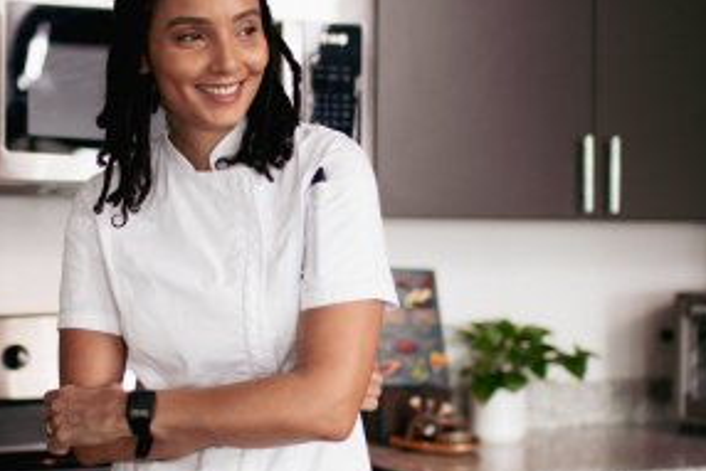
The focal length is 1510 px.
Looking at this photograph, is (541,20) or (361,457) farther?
(541,20)

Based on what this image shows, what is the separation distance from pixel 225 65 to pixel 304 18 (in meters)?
1.23

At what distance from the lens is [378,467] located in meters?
2.92

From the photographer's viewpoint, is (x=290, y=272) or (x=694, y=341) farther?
(x=694, y=341)

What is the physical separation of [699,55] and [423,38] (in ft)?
2.30

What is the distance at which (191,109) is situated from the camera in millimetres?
1726

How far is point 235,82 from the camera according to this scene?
1.71 metres

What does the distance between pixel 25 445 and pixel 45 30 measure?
2.77 ft

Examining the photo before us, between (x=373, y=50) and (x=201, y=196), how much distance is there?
4.31ft

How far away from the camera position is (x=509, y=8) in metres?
3.21

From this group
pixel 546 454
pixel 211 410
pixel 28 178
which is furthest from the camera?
pixel 546 454

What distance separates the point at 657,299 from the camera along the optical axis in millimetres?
3825

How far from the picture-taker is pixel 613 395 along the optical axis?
372 cm

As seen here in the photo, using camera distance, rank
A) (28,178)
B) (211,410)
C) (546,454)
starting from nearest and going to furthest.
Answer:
(211,410) < (28,178) < (546,454)

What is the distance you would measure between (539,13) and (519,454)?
933mm

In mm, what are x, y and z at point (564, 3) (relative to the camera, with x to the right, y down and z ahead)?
(447, -493, 3268)

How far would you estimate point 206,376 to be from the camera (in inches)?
68.2

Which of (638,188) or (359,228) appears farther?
(638,188)

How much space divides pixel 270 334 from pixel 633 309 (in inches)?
87.1

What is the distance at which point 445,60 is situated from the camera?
3.14 meters

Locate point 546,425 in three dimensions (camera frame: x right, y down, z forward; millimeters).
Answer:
(460, 453, 3616)

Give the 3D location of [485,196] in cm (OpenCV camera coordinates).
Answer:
(27, -8, 317)

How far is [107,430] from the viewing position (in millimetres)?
1686
